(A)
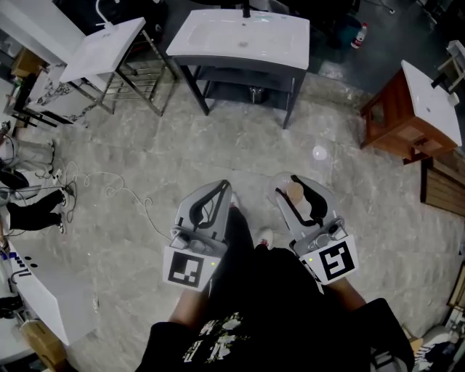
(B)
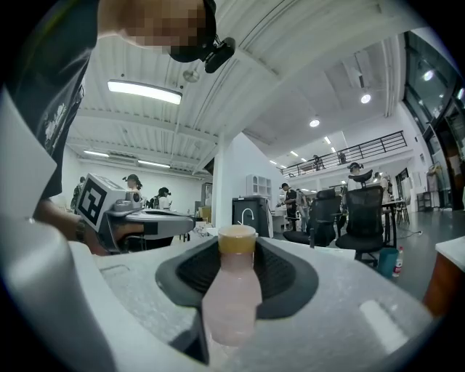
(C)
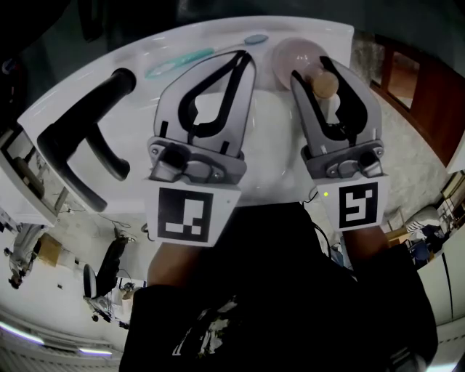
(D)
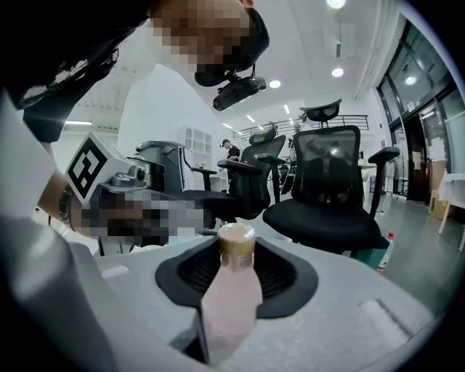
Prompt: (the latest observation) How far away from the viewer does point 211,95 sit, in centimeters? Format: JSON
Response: {"value_cm": 533}

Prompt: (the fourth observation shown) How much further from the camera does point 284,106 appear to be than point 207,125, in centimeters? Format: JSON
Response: {"value_cm": 217}

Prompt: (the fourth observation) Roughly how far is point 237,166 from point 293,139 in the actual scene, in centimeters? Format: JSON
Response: {"value_cm": 69}

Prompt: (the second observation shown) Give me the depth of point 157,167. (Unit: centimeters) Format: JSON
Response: {"value_cm": 442}

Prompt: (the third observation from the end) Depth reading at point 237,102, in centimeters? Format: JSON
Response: {"value_cm": 169}

